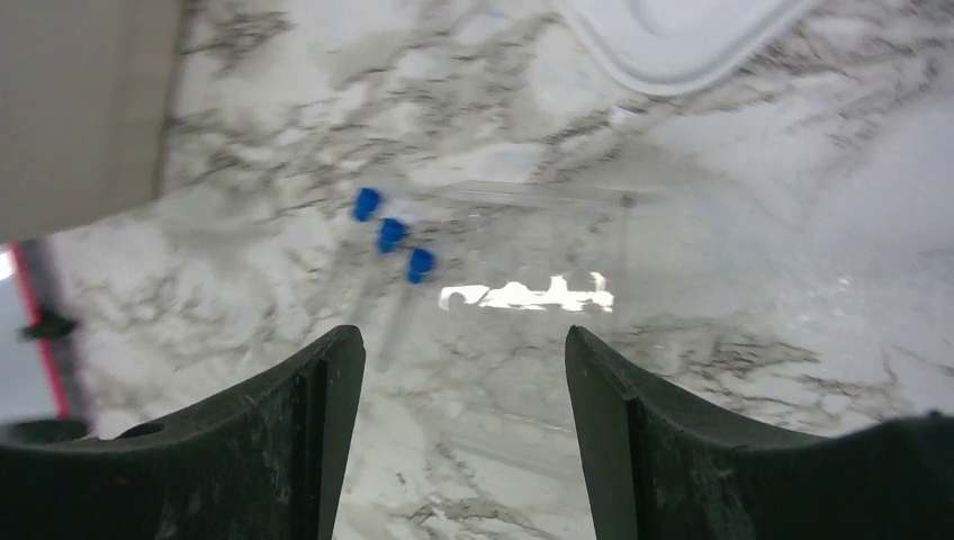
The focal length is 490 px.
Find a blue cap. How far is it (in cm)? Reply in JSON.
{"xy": [422, 258], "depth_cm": 26.2}
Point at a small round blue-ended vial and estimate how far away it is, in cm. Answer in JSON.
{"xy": [392, 227], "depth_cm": 26.4}
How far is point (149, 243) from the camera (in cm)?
37.5
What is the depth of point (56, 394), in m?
0.467
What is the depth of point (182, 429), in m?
0.073
